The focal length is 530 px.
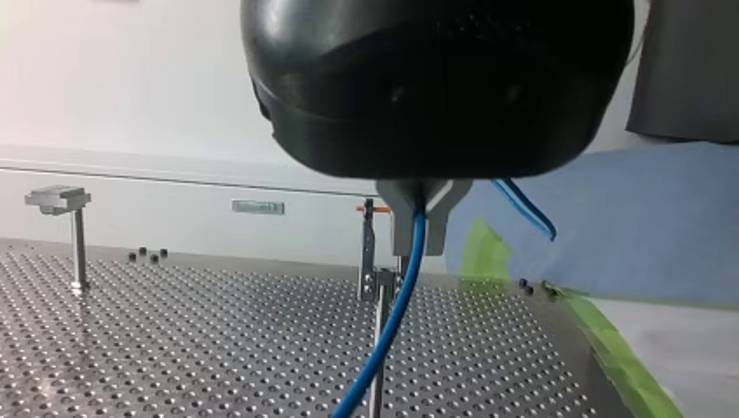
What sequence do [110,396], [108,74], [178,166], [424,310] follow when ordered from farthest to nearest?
[108,74] > [178,166] > [424,310] > [110,396]

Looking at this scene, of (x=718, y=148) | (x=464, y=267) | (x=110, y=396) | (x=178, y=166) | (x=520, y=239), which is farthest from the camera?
(x=178, y=166)

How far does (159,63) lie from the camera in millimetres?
1378

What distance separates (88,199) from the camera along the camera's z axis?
1.842 feet

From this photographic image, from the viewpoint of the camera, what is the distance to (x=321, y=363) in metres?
0.461

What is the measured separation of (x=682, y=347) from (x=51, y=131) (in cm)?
151.5

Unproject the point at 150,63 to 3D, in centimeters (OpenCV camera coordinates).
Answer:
(-58.3, -42.0, 137.9)

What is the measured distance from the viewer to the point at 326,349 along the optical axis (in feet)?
1.604

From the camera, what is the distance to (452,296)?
653 mm

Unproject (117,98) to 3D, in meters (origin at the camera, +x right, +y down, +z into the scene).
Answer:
(-0.678, -0.335, 1.398)

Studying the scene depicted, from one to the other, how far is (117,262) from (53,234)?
26.86 inches

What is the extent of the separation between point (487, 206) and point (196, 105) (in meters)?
0.819

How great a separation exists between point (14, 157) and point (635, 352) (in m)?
1.320

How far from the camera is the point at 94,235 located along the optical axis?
122.5 centimetres

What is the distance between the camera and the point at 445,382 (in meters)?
0.445

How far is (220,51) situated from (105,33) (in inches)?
11.67

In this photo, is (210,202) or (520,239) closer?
(520,239)

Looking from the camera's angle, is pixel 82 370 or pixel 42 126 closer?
pixel 82 370

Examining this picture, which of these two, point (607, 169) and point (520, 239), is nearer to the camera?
point (520, 239)

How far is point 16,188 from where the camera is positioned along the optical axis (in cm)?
120.7

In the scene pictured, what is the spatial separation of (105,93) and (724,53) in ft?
4.793

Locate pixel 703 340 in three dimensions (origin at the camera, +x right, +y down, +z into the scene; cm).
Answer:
(36.5, 12.8, 59.2)

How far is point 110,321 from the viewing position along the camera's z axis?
1.685 feet
